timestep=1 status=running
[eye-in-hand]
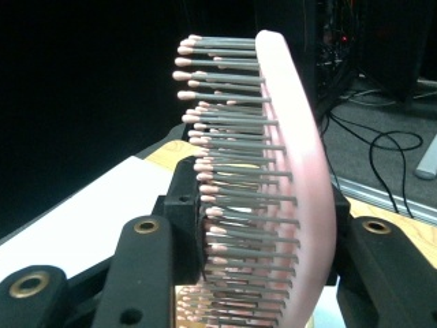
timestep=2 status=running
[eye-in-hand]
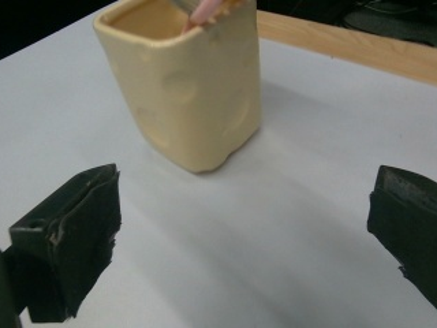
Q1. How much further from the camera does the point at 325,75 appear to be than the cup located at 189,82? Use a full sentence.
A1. The depth offset of the point at 325,75 relative to the cup located at 189,82 is 12.5 centimeters.

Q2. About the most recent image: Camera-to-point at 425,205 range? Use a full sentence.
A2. The point at 425,205 sits 7.2 centimeters from the camera.

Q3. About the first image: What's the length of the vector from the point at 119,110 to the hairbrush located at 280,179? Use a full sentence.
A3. The actual distance between the point at 119,110 and the hairbrush located at 280,179 is close to 135.3 centimeters.

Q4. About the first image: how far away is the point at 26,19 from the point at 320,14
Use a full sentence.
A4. Going straight from the point at 320,14 to the point at 26,19 covers 138.5 centimeters.

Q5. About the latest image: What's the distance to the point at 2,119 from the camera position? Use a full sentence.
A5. Looking through the camera, the point at 2,119 is about 32.2 centimeters away.

